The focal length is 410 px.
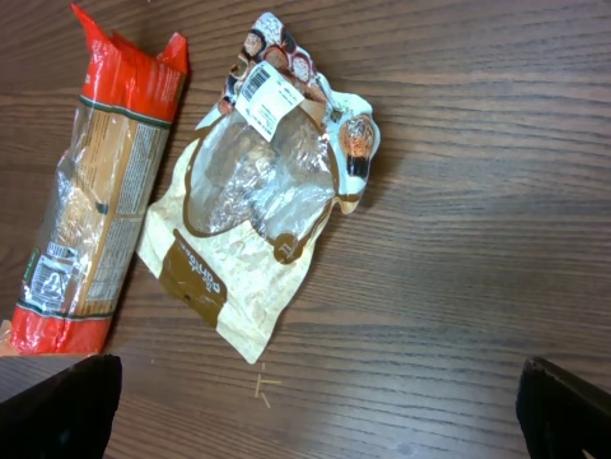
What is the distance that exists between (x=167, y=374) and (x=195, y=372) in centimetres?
3.2

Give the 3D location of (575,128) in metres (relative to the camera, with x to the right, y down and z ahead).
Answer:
(0.158, -0.059, 0.234)

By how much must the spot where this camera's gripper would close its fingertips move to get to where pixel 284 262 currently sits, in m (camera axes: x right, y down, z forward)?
(-0.017, -0.012, 0.197)

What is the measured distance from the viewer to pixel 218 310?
0.325 m

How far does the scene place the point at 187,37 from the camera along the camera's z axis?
1.104 feet

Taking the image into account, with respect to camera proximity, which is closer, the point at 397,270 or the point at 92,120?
the point at 397,270

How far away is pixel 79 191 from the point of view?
327mm

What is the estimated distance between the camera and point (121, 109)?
30.5 centimetres

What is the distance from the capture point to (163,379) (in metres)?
0.379

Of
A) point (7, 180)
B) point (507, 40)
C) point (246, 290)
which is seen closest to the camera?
point (507, 40)

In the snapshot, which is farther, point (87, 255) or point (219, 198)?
point (87, 255)

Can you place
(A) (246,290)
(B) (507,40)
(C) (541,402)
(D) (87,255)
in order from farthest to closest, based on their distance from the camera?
(D) (87,255), (A) (246,290), (B) (507,40), (C) (541,402)

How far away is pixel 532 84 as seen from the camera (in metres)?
0.241

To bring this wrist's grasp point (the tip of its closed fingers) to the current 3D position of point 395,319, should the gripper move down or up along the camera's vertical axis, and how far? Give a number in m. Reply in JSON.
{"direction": "down", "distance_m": 0.028}

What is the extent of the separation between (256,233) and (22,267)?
0.310m

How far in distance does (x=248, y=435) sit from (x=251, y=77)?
285mm

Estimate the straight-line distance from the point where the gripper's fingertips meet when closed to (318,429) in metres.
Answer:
0.254

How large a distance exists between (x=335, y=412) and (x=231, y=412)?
9.6cm

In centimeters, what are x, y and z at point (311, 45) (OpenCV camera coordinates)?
(0.4, -13.2, 29.5)

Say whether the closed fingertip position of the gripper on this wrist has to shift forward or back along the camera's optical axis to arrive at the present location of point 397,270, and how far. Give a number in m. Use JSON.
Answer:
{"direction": "forward", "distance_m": 0.189}

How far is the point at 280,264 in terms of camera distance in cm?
29.2

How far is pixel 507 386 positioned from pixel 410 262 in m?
0.100

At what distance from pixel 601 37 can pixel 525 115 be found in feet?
0.181

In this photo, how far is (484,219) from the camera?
258 millimetres

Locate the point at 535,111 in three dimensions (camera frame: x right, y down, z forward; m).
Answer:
(0.138, -0.071, 0.242)

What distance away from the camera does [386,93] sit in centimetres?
27.6

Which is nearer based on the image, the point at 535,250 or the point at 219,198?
the point at 535,250
